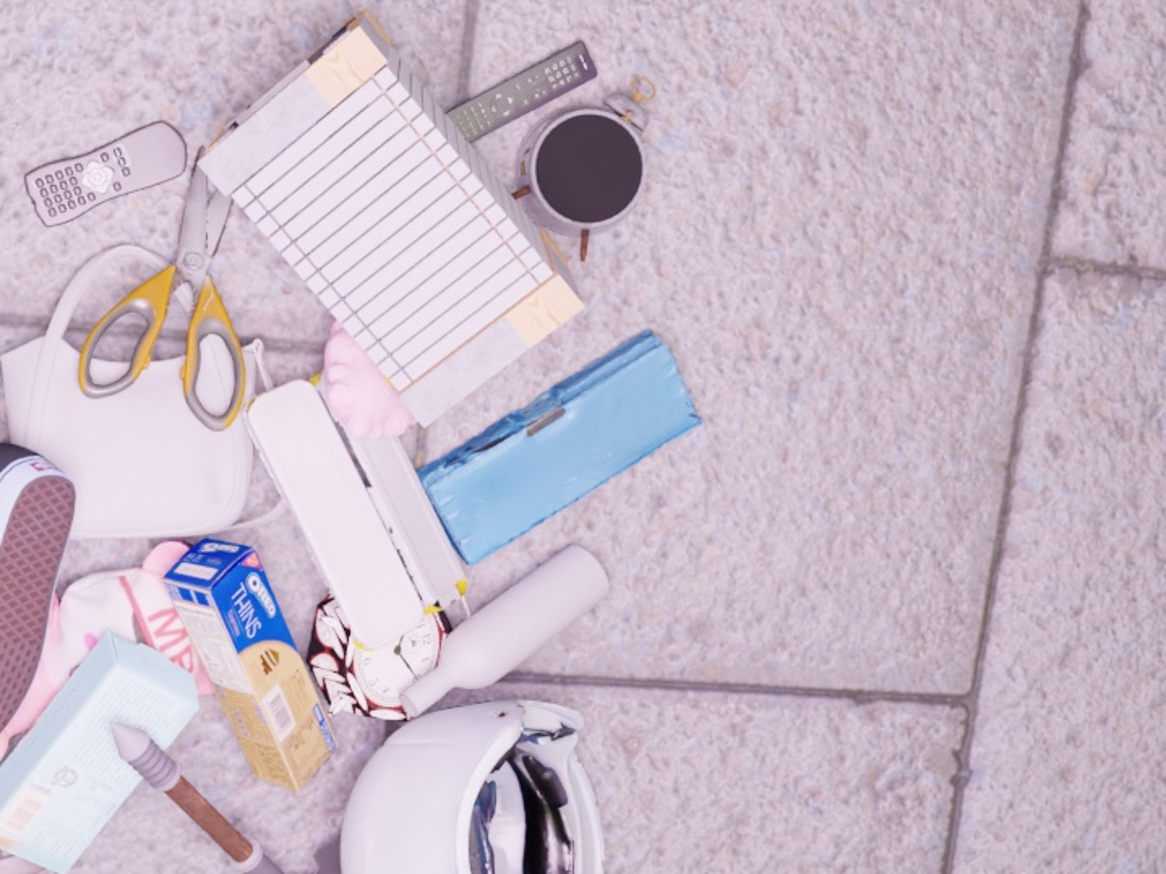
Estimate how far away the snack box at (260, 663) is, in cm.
113.0
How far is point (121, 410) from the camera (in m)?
1.083
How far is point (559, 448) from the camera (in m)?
1.177
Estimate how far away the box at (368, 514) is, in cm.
113.1
